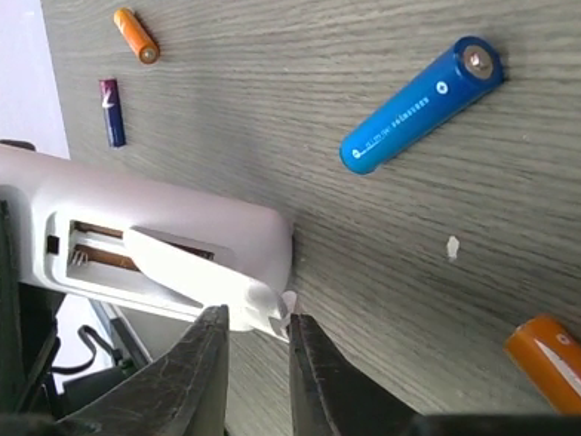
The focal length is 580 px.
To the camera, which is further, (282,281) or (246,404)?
(246,404)

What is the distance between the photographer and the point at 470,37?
10.2 centimetres

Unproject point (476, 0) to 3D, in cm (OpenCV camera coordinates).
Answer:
(3.3, -3.8, 10.6)

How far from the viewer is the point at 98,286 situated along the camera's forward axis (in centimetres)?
17.4

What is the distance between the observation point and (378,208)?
144mm

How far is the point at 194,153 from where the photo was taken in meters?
0.260

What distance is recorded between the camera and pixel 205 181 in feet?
0.837

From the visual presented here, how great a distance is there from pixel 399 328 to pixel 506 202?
50 mm

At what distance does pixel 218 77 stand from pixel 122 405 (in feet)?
0.517

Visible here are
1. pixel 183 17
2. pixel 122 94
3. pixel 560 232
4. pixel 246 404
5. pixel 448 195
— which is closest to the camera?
pixel 560 232

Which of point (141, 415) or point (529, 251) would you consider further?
point (529, 251)

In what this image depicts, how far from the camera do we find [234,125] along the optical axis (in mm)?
213

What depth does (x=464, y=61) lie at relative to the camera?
0.330 feet

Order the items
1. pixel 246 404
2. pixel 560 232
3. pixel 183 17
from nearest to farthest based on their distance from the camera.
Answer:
pixel 560 232
pixel 183 17
pixel 246 404

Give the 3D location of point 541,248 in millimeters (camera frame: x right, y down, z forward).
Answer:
(44, 5, 103)

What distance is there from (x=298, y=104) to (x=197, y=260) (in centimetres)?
5.3

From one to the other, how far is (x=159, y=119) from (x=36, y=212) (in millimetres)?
141

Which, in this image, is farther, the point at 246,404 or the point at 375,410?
the point at 246,404

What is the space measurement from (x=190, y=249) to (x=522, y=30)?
0.349 feet

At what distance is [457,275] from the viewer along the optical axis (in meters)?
0.124

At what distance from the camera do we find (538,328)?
9.9 cm

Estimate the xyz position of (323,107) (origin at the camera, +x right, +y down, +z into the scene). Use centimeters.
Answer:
(0.9, -2.9, 15.8)

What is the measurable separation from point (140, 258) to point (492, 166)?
10.2 centimetres
